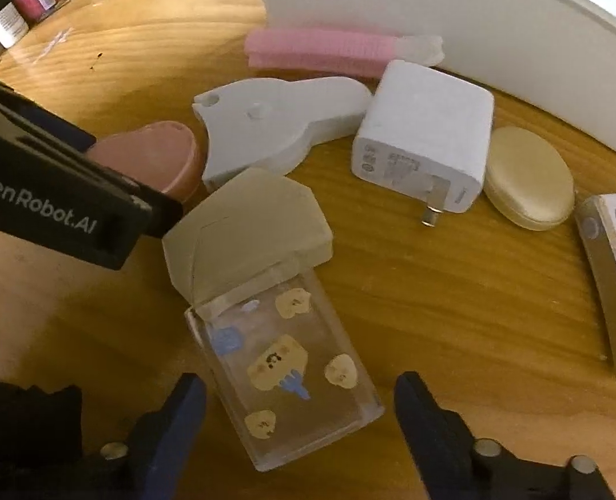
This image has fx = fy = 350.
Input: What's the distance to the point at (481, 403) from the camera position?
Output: 4.7 inches
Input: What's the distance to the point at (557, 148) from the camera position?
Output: 6.3 inches
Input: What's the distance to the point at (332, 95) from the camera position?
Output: 6.0 inches
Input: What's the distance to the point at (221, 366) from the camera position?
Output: 4.1 inches
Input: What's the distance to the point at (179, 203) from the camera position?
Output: 5.6 inches
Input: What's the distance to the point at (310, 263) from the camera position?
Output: 5.1 inches
